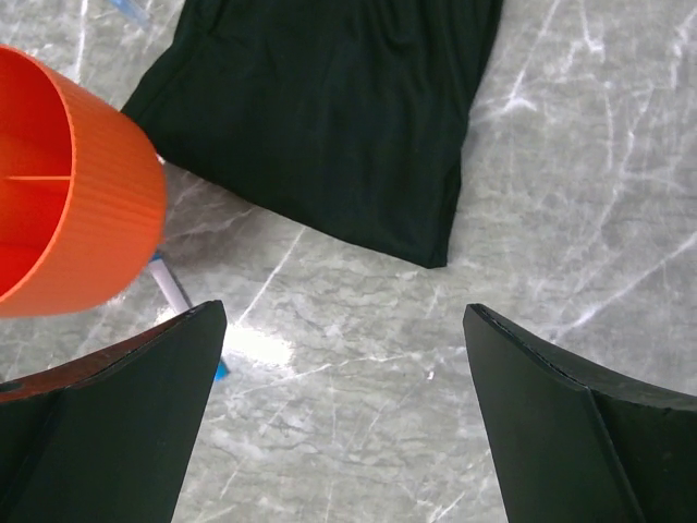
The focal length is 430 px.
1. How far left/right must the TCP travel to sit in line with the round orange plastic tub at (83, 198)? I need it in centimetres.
About 13.5 centimetres to the left, I think.
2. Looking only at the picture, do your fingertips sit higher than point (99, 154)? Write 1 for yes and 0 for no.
0.
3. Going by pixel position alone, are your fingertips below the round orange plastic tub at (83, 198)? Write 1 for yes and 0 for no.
1.
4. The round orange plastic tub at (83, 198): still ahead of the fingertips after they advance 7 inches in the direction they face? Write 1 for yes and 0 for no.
0
